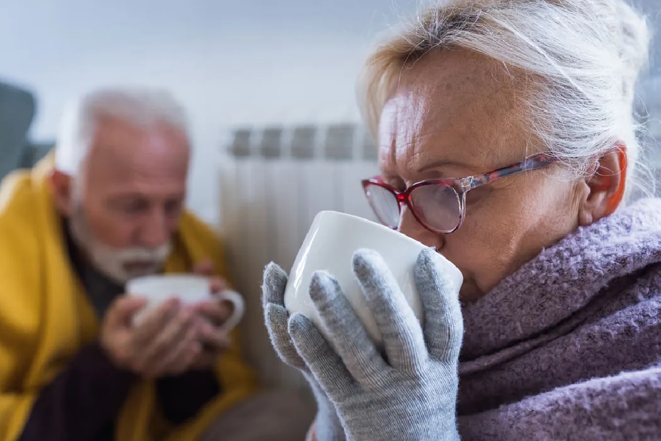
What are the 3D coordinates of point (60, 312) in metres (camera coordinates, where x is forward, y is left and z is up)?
(1.19, 0.58, -0.20)

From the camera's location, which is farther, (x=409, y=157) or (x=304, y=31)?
(x=304, y=31)

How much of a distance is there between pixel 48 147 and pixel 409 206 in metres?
1.36

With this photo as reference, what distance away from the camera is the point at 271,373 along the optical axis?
142cm

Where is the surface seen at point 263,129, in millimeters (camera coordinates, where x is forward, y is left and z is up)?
(1324, 160, 216)

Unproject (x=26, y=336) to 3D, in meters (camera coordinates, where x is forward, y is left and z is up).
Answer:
(1.15, 0.63, -0.24)

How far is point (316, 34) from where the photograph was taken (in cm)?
127

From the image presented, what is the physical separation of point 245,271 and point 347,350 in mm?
1003

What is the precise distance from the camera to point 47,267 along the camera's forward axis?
122 centimetres

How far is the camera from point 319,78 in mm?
1310

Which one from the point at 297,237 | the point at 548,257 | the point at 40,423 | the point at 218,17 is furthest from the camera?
the point at 218,17

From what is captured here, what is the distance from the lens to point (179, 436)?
1.28 m

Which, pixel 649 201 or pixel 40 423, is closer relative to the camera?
pixel 649 201

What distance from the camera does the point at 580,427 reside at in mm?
485

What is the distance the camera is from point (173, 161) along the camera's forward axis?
1.27 metres

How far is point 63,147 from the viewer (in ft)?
4.46

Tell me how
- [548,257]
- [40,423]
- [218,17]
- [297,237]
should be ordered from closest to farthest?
[548,257]
[40,423]
[297,237]
[218,17]

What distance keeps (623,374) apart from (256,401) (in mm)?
965

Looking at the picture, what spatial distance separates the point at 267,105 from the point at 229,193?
26 cm

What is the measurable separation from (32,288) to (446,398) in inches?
39.5

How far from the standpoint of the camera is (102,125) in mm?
1261

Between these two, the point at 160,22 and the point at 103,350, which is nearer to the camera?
the point at 103,350

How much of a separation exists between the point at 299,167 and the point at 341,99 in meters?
0.18
